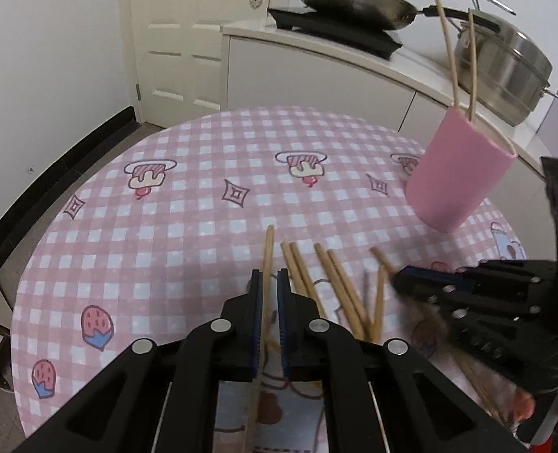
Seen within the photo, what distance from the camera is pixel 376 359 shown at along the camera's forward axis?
70 millimetres

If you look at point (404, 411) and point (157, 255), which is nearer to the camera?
point (404, 411)

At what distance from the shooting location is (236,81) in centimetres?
47.5

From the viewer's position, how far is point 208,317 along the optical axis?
0.483 feet

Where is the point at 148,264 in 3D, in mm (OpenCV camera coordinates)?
(-91, 28, 161)

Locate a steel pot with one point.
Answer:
(505,67)

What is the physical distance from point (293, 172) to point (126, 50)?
1489mm

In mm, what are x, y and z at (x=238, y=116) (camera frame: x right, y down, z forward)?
(-48, -132, 284)

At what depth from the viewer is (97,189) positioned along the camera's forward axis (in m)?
0.190

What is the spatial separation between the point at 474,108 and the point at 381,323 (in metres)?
0.219

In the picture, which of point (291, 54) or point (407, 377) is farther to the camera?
point (291, 54)

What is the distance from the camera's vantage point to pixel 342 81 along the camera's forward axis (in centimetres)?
39.7

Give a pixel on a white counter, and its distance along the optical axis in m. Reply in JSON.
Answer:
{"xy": [329, 67], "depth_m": 0.386}

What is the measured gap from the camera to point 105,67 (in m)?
0.960

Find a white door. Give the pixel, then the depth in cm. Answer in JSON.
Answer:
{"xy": [185, 34], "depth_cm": 85.8}

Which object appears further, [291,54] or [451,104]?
[291,54]

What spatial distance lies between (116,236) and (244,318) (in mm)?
141

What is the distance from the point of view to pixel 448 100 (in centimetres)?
33.2

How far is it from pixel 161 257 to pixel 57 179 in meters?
1.453

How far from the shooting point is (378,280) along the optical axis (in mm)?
179
